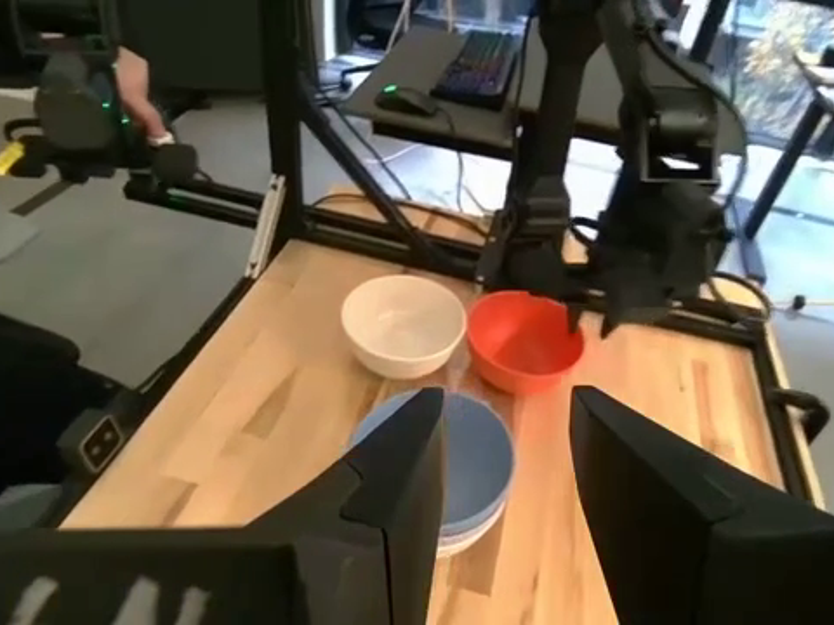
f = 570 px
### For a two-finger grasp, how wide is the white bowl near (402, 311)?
14.8 centimetres.

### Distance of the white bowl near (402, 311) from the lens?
74.4 centimetres.

